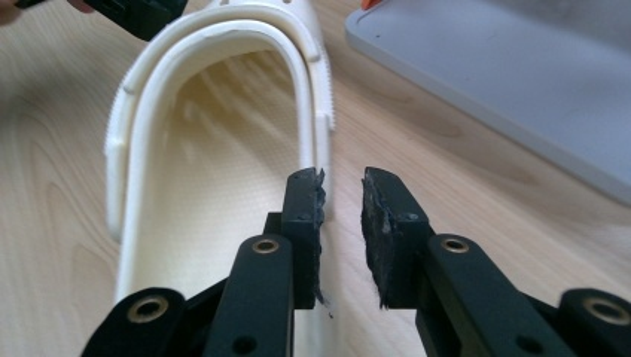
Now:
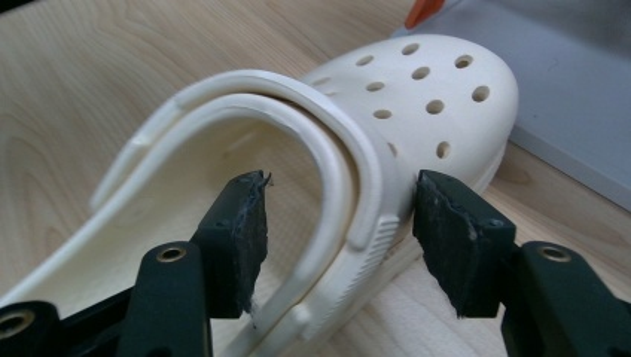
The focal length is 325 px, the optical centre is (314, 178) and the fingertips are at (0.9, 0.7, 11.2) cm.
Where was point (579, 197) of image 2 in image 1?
[501, 146]
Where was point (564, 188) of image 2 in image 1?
[490, 139]
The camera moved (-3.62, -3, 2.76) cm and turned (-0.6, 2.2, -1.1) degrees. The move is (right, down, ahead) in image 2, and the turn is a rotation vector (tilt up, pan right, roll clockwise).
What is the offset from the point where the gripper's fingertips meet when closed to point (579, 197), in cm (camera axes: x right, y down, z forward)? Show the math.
Same point in image 1: (501, 146)
Lens distortion: small
Corrected for the turn = (501, 146) rotated by (0.6, -2.2, 1.1) degrees = (486, 147)
Parallax in x = 486 − 579 = -93 px
Pixels from centre = 486 − 314 = 172 px
Depth = (focal length × move right − pixels from centre × move ahead) ÷ parallax = (325 × (-3.62) − 172 × 2.76) ÷ (-93) = (-1176.5 − 474.72) ÷ (-93) = -1651.22 ÷ (-93) = 17.8 cm
Right of the camera ≈ 14.7 cm
Down from the camera ≈ 1.1 cm
Offset = (right, down, depth) − fingertips = (14.7, 1.1, 17.8) − (0.9, 0.7, 11.2) = (13.8, 0.4, 6.6) cm
Between the fingers? no
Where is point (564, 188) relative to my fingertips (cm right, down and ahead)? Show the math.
Same point in image 1: (490, 139)
Lens distortion: small
Corrected for the turn = (490, 139) rotated by (0.6, -2.2, 1.1) degrees = (475, 140)
Parallax in x = 475 − 564 = -89 px
Pixels from centre = 475 − 314 = 161 px
Depth = (focal length × move right − pixels from centre × move ahead) ÷ parallax = (325 × (-3.62) − 161 × 2.76) ÷ (-89) = (-1176.5 − 444.36) ÷ (-89) = -1620.86 ÷ (-89) = 18.2 cm
Right of the camera ≈ 14.2 cm
Down from the camera ≈ 0.6 cm
Offset = (right, down, depth) − fingertips = (14.2, 0.6, 18.2) − (0.9, 0.7, 11.2) = (13.3, -0.1, 7.0) cm
Between the fingers? no
